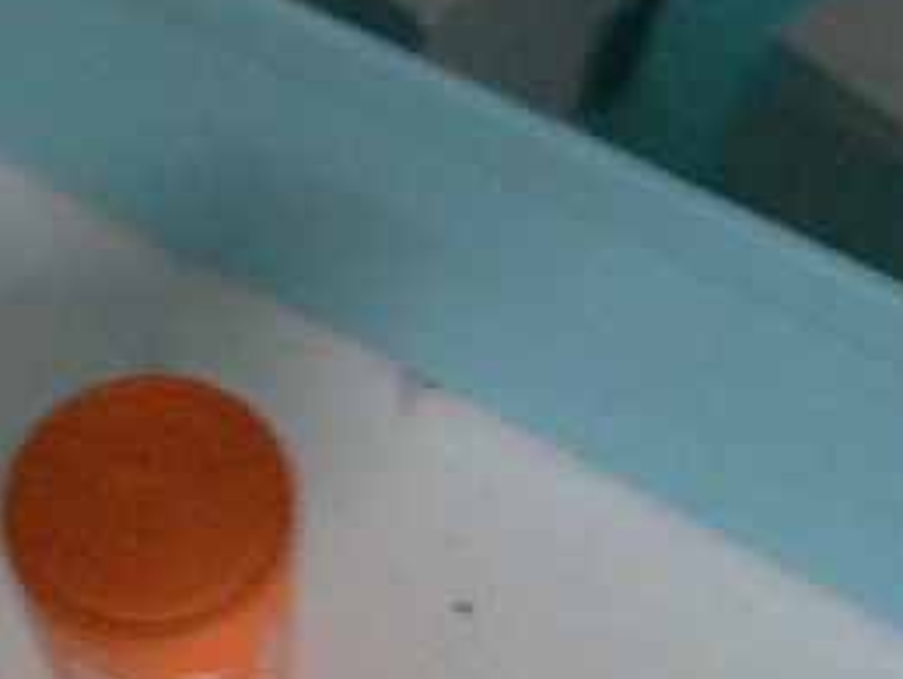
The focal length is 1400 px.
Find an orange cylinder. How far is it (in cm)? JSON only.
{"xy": [148, 495], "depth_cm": 21.0}
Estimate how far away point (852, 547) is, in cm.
26.9
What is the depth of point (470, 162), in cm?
23.3
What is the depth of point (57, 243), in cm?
33.0
